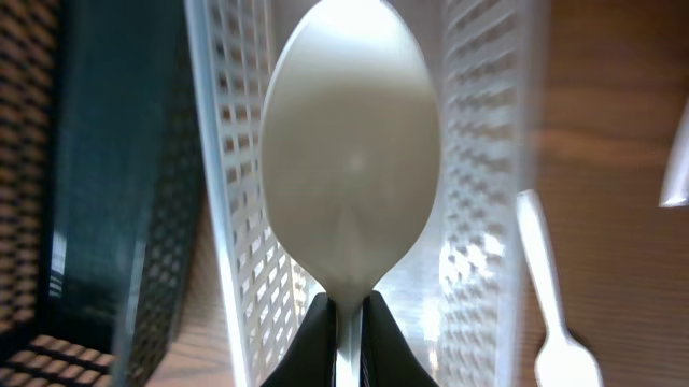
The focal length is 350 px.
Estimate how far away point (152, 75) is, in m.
0.228
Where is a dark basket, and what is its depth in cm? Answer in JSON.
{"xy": [101, 172], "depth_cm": 24.3}
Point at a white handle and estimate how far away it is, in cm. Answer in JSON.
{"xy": [530, 211], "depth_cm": 22.7}
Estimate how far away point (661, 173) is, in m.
0.214
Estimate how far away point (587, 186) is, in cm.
22.0
